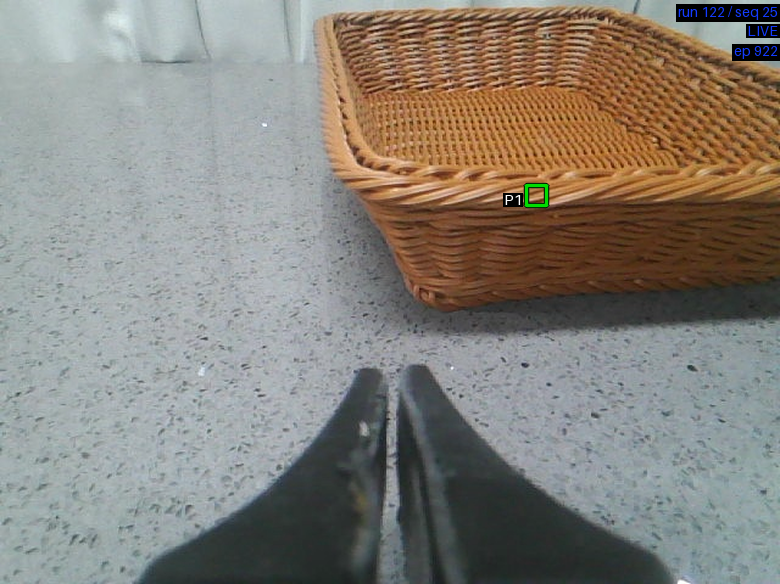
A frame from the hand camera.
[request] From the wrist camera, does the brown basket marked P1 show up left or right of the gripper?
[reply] right
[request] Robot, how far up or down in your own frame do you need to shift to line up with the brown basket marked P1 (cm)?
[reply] up 2.8cm
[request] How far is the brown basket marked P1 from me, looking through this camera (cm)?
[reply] 18.5cm
